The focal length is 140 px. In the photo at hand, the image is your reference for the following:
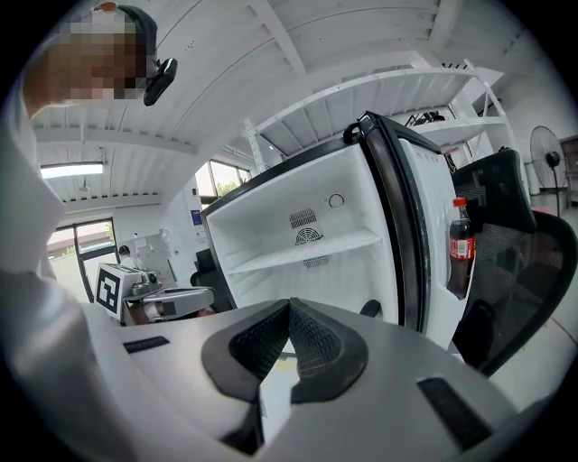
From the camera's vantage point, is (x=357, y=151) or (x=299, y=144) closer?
(x=357, y=151)

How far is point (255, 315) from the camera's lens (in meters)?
0.076

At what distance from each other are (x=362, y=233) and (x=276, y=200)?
0.233 metres

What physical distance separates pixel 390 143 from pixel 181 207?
4.072 m

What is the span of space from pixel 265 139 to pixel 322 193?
850 millimetres

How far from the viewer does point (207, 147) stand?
5.652 ft

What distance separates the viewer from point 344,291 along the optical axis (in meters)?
0.420

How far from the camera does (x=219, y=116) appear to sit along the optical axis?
1.403 metres

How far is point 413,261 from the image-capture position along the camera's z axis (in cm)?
14.3

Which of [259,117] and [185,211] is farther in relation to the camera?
[185,211]

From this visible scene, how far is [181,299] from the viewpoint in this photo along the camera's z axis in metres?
0.149

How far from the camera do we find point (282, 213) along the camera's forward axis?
46.2 centimetres

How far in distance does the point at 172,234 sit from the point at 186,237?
0.371 m

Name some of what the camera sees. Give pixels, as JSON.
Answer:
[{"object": "cola bottle", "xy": [461, 244]}]

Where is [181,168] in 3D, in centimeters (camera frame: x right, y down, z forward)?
(-198.5, -117.2, 197.6)

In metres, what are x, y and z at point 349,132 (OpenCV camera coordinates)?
(0.089, -0.149, 0.167)

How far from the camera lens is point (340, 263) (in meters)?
0.415

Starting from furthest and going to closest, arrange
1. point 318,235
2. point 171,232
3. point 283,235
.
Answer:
point 171,232, point 283,235, point 318,235
